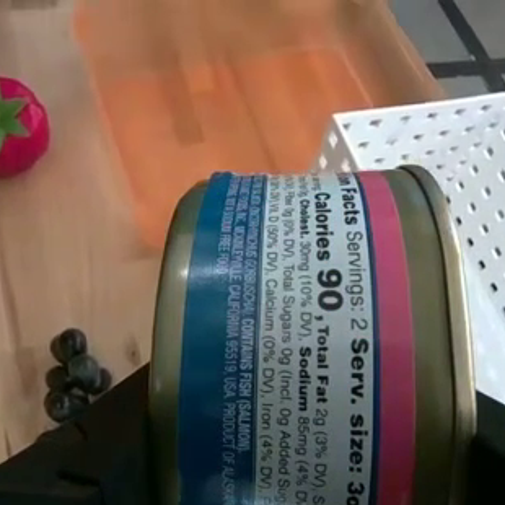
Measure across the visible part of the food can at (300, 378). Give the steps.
True size ≈ 4.4 cm
Edges: (151, 384), (472, 373)
Apparent size = √((472 − 151)² + (384 − 373)²) = 321 px
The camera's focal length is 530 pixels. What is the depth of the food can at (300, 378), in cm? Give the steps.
Depth = focal length × true size / apparent size = 530 × 4.4 / 321 = 7.3 cm
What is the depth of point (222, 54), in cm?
47.5
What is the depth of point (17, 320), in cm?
34.5
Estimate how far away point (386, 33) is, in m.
0.44
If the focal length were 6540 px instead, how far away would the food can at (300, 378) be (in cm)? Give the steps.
Depth = focal length × true size / apparent size = 6540 × 4.4 / 321 = 89.6 cm
